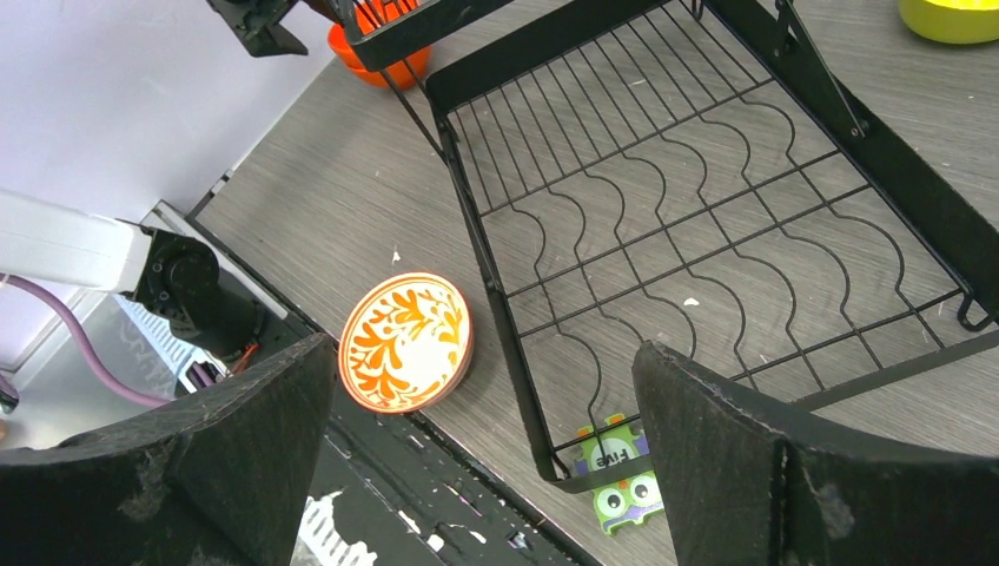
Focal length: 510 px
In the camera view, which horizontal direction from the green owl at (626, 500) is the gripper in? Left
Should the robot shift its gripper right or left to make more space between the gripper and the orange bowl at (407, 341)? Right
The orange bowl at (407, 341) stays where it is. Does the green owl at (626, 500) need to move up or down in the image to get there? Up
